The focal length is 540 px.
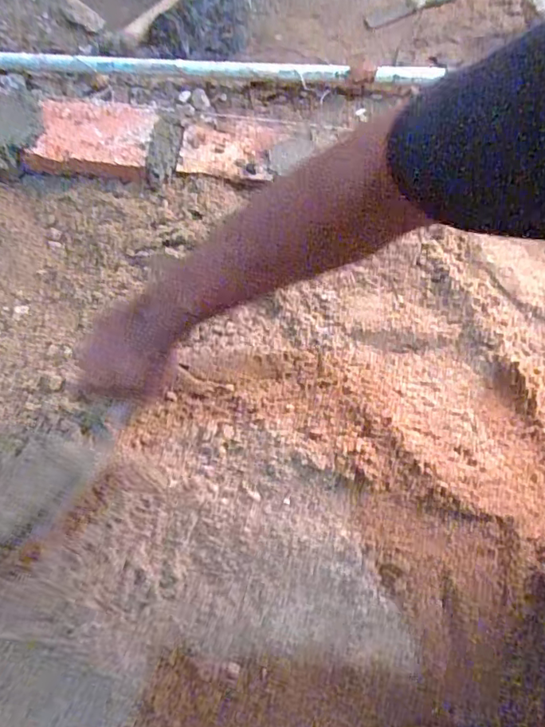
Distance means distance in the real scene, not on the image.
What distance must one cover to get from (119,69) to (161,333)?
0.538 metres

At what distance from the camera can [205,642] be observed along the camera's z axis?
1.729 feet

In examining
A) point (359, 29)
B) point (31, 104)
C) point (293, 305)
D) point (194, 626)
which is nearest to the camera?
point (194, 626)

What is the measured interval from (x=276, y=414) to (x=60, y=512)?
0.253 metres

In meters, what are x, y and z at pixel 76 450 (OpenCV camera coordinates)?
(-0.212, 0.094, 0.585)

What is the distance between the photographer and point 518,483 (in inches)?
23.26

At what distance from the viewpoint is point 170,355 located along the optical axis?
63.8 centimetres

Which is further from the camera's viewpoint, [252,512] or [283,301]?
[283,301]

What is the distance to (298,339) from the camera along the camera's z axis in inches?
25.79

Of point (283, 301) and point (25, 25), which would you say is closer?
point (283, 301)

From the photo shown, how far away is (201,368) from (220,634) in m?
0.281

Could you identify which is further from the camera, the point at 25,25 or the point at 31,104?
the point at 25,25

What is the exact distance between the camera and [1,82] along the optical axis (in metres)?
0.914

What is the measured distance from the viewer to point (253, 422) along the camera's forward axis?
61.3 centimetres

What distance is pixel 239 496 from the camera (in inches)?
22.82

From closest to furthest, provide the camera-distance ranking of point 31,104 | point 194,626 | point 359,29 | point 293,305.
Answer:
point 194,626 < point 293,305 < point 31,104 < point 359,29

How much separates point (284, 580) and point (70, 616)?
0.212 meters

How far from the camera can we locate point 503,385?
2.060 ft

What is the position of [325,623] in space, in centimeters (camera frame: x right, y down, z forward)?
(5.3, 25.9, 53.9)

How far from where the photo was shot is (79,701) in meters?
0.514

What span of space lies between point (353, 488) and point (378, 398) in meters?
0.107

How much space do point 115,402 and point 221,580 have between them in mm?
227

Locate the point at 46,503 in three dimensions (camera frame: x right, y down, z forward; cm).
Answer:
(-23.6, 14.6, 56.6)
